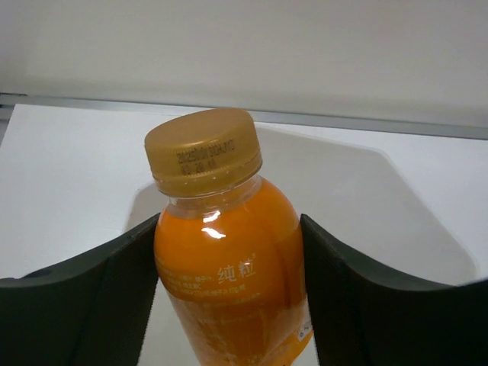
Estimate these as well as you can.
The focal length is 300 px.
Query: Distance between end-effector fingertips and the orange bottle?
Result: 4.1 cm.
